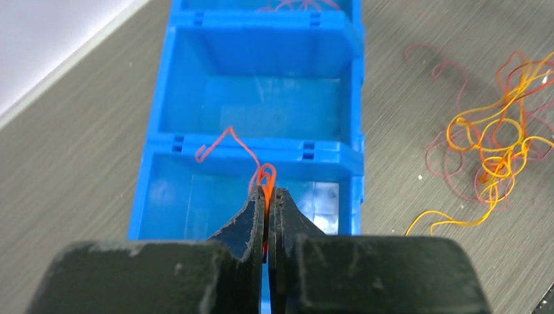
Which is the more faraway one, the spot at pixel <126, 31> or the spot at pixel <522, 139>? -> spot at pixel <126, 31>
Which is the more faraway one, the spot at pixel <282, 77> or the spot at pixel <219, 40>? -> spot at pixel <282, 77>
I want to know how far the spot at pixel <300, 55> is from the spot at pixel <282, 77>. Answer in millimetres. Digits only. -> 61
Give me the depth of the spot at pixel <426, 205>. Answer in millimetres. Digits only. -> 367
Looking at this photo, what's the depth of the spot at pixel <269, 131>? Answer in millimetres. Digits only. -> 403
